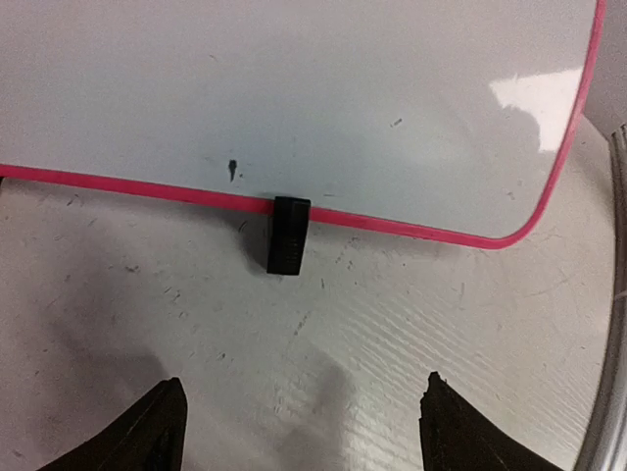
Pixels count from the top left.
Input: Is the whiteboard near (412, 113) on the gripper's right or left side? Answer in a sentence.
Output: Aligning the TCP with the whiteboard near (412, 113) requires a shift to the right.
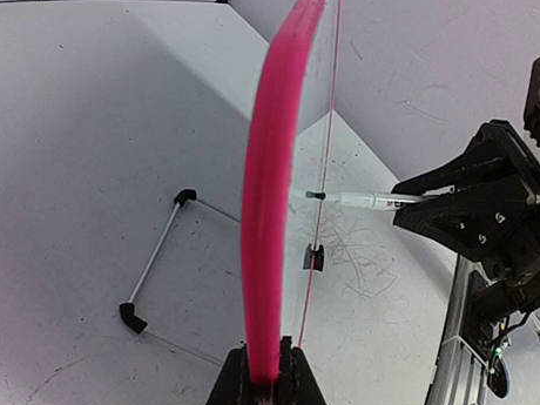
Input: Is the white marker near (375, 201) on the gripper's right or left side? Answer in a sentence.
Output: Aligning the TCP with the white marker near (375, 201) requires a shift to the right.
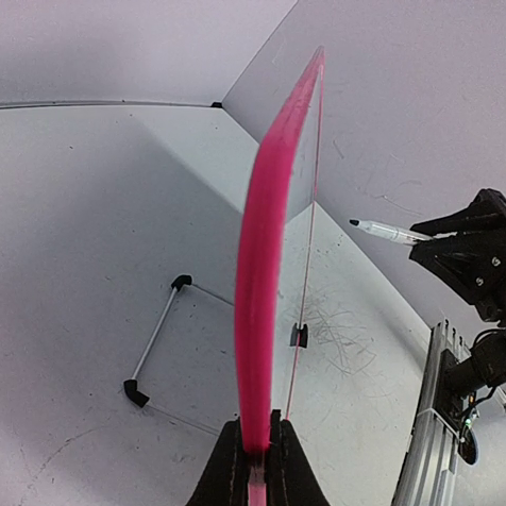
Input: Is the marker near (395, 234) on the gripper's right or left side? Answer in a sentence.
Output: Aligning the TCP with the marker near (395, 234) requires a shift to the right.
